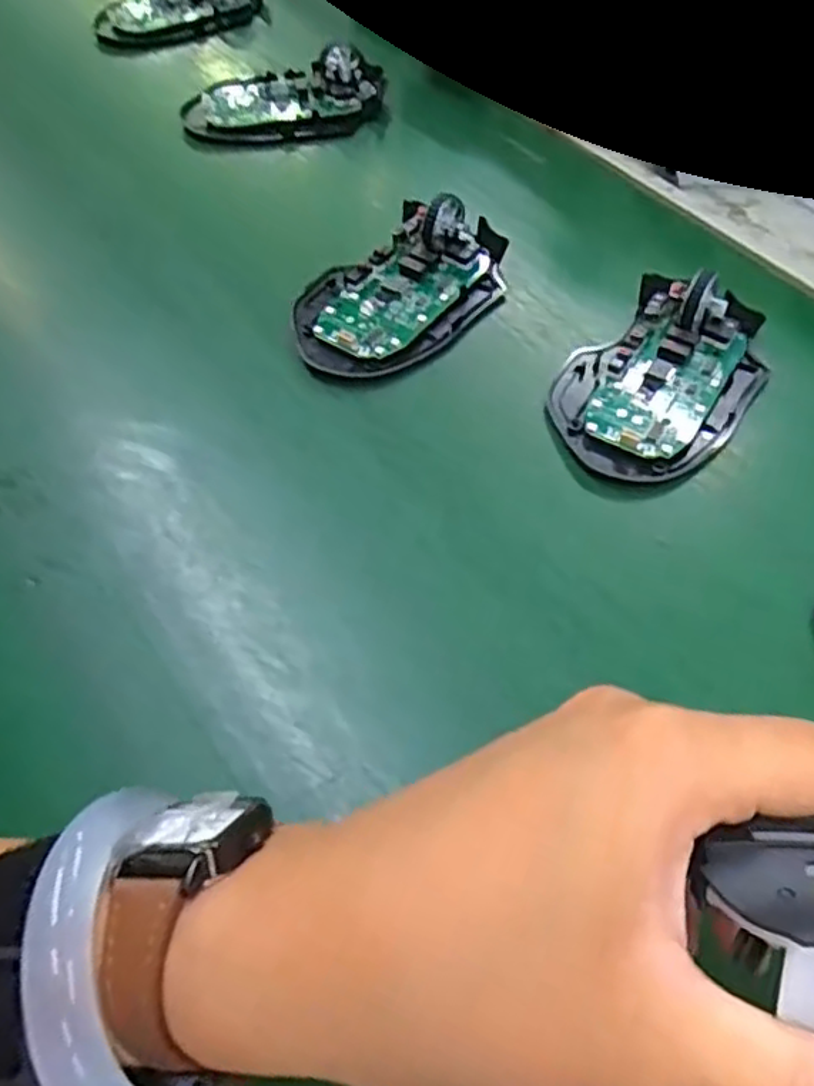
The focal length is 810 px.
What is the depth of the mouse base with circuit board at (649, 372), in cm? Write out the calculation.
Endpoints: (739, 300), (584, 469)
Physical size ≈ 9.5 cm
Apparent size = √((739 - 584)² + (469 - 300)²) = 229 px
Distance from the camera = focal length × physical size / apparent size = 810 × 9.5 / 229 = 33.6 cm
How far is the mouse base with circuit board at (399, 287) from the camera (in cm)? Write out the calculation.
Endpoints: (311, 371), (487, 221)
Physical size ≈ 10.4 cm
Apparent size = √((487 - 311)² + (371 - 221)²) = 231 px
Distance from the camera = focal length × physical size / apparent size = 810 × 10.4 / 231 = 36.5 cm
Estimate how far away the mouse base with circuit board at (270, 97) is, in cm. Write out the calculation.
Endpoints: (190, 138), (384, 72)
Physical size ≈ 11.6 cm
Apparent size = √((384 - 190)² + (138 - 72)²) = 205 px
Distance from the camera = focal length × physical size / apparent size = 810 × 11.6 / 205 = 45.8 cm
